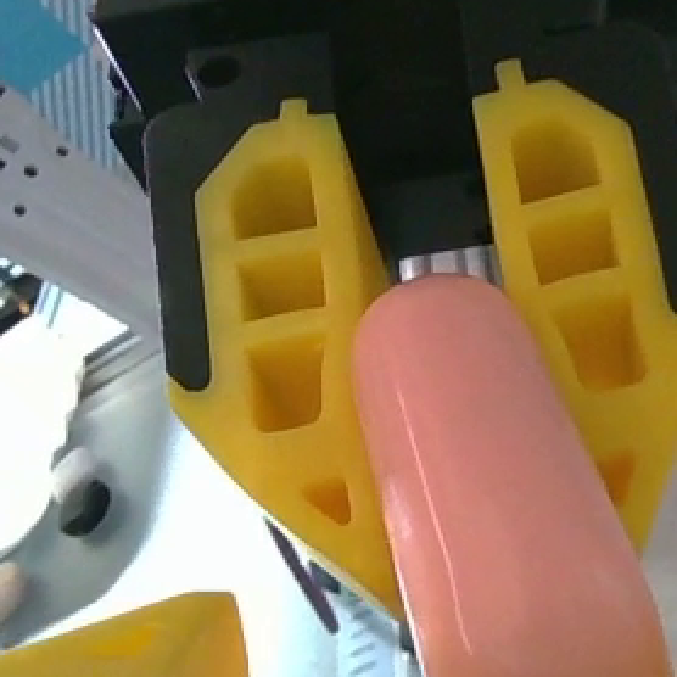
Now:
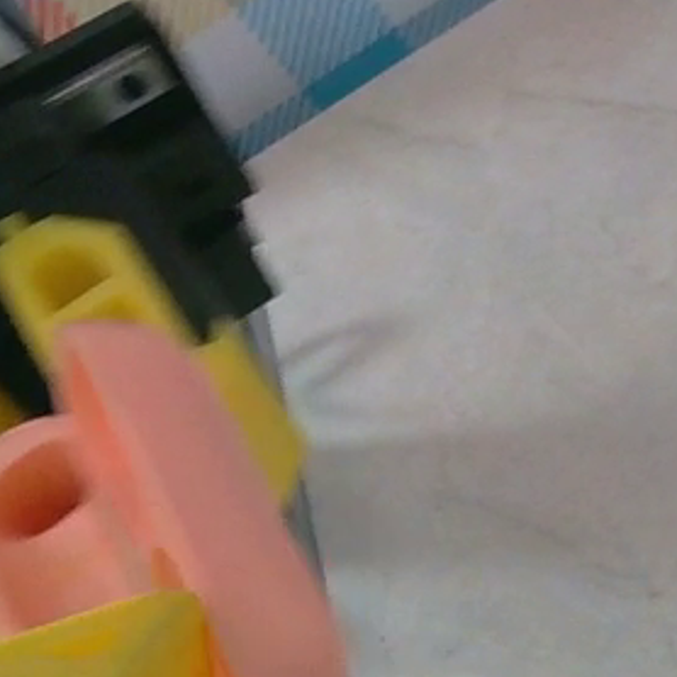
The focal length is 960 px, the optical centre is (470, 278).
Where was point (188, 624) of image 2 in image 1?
on the gripper
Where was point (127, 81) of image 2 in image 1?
moved
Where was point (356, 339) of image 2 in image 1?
hidden
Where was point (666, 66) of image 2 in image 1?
out of view
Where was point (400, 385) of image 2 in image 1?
hidden
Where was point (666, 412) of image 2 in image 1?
out of view
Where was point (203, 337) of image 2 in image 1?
moved
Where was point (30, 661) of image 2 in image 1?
on the gripper
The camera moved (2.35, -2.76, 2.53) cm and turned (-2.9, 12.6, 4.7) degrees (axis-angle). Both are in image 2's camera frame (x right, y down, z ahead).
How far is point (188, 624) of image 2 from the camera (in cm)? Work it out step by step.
Same point in image 1: it moves with the camera, so can't triangulate
Depth by eye ≈ 8.7 cm
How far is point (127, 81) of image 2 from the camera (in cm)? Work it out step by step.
Same point in image 1: it moved, so can't triangulate
Depth by eye ≈ 17.5 cm
